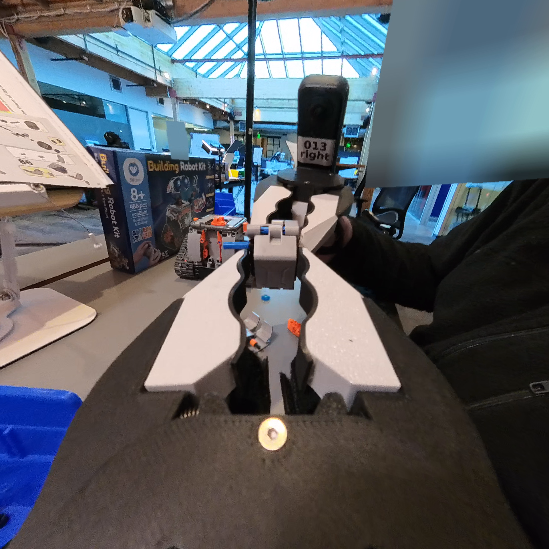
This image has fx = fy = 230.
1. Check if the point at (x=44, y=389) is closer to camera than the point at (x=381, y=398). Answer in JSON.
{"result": false}
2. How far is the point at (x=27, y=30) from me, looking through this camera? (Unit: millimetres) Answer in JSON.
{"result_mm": 4293}
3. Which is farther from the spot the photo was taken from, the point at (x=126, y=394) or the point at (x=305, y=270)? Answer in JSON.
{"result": "point at (x=305, y=270)"}
